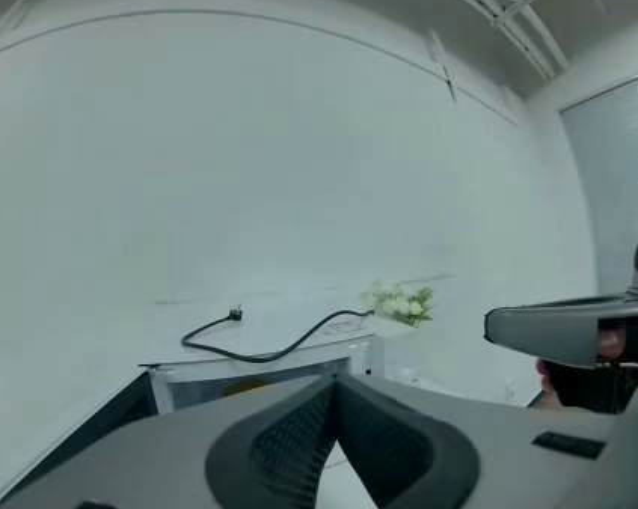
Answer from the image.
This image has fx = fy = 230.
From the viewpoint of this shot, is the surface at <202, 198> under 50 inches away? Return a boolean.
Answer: true
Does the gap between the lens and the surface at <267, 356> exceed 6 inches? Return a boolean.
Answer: true
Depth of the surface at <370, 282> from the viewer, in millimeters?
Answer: 750 millimeters
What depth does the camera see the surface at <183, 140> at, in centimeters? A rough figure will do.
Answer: 62 centimeters
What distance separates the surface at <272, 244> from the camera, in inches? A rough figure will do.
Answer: 26 inches
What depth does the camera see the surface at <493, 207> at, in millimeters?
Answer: 1057 millimeters
